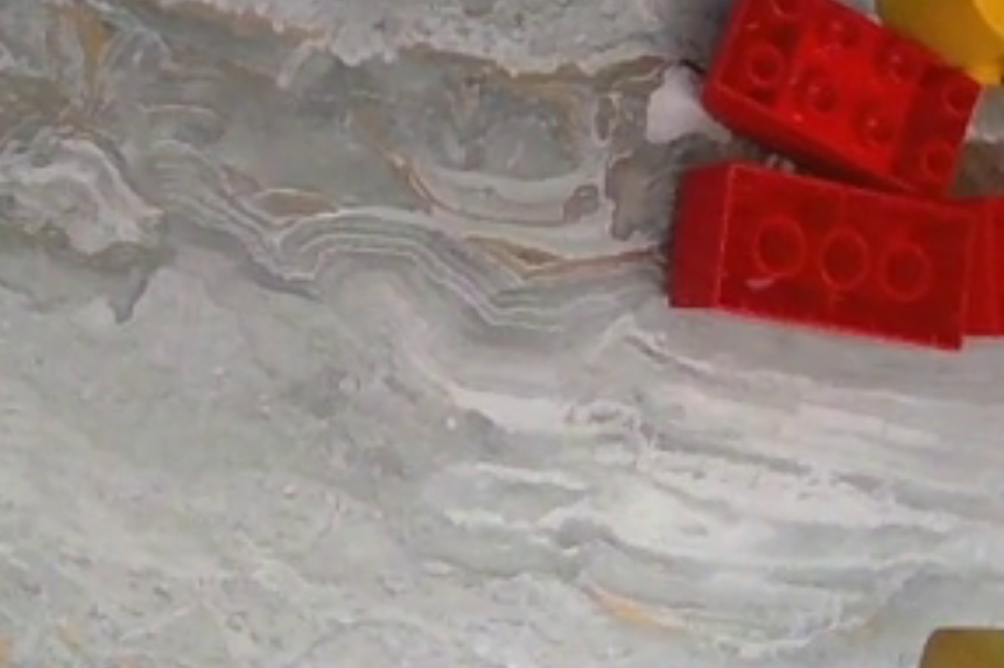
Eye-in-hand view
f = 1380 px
Should a rope on the red two-by-four brick at (816, 82) be pulled leftwards to centre it in the frame? Yes.
With pixel columns counted from the left edge, is the red two-by-four brick at (816, 82)'s column minus the centre column negative or positive? Positive.
